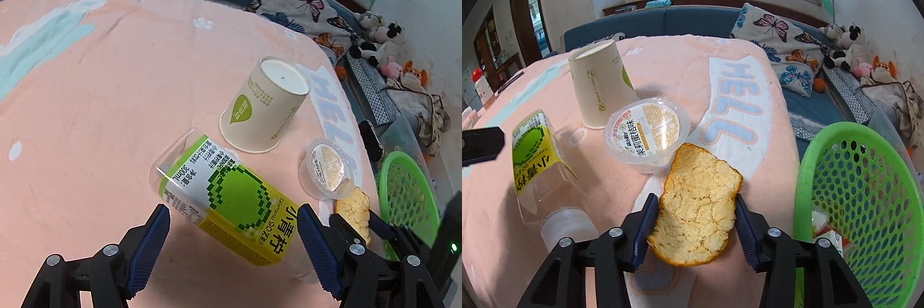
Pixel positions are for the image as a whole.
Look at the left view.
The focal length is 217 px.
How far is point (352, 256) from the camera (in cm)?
6.8
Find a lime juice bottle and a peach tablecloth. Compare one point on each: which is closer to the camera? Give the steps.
Lime juice bottle: pixel (229, 197), depth ≈ 14.4 cm
Peach tablecloth: pixel (92, 89), depth ≈ 19.9 cm
Depths: 14.4 < 19.9
Closer to the camera: lime juice bottle
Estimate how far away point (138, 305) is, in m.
0.120
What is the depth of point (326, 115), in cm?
31.5
